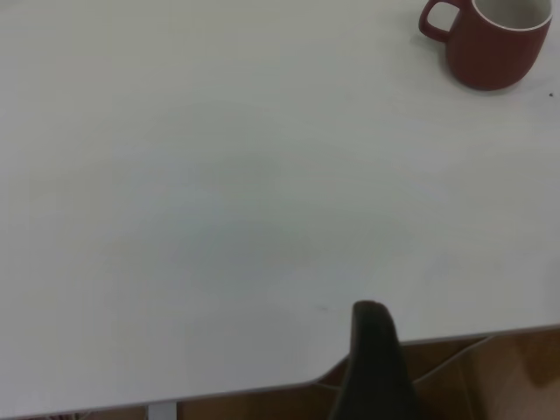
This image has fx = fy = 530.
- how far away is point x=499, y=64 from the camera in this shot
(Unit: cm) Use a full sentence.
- Seen from the camera, point x=499, y=64 lies at a depth of 54.8 cm.
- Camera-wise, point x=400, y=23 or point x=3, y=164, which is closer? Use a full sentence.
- In this photo, of point x=400, y=23 and point x=3, y=164, the one closer to the camera is point x=3, y=164.
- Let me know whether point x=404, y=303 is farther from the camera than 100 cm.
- no
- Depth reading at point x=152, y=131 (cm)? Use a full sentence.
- The photo places point x=152, y=131 at a depth of 55.9 cm.
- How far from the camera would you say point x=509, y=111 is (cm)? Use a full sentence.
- Looking through the camera, point x=509, y=111 is about 57.5 cm away.
